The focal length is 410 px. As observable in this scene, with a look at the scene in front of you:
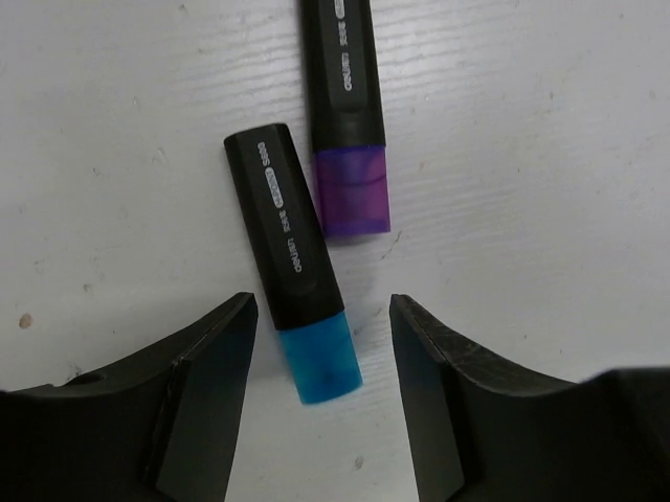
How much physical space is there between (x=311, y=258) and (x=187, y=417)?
0.248 feet

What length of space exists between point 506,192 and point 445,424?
125 millimetres

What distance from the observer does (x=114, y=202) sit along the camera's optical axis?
0.146 metres

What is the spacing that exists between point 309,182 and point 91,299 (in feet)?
0.298

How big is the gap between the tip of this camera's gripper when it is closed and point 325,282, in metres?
0.007

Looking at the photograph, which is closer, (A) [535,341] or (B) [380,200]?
(B) [380,200]

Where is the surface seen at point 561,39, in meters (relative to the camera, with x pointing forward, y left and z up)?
(0.169, -0.093, 0.091)

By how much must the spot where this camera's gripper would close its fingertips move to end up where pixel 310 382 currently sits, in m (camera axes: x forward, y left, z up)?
(0.009, 0.005, -0.032)

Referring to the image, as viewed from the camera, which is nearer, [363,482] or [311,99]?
[311,99]

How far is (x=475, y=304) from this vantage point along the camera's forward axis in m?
0.176

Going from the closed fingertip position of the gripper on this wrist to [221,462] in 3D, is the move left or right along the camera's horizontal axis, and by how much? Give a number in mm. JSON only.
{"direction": "left", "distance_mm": 25}

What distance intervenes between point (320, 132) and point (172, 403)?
0.103 meters

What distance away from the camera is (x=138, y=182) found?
14.7 centimetres

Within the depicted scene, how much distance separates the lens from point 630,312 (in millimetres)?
190

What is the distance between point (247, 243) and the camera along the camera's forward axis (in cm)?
15.7

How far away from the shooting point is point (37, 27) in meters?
0.136

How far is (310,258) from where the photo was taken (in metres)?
0.149

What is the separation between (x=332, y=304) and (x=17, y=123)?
0.126 m

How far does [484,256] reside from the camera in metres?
0.174

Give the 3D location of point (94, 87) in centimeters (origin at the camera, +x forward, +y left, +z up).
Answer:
(14.1, 8.5, 5.9)

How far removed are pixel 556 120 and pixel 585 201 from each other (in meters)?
0.038

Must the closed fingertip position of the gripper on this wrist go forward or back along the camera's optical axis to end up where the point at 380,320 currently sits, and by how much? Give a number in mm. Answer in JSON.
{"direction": "forward", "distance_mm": 20}

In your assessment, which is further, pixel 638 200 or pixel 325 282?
pixel 638 200

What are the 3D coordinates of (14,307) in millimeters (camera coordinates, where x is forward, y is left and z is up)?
(146, 116, -18)

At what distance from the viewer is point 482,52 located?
164 mm
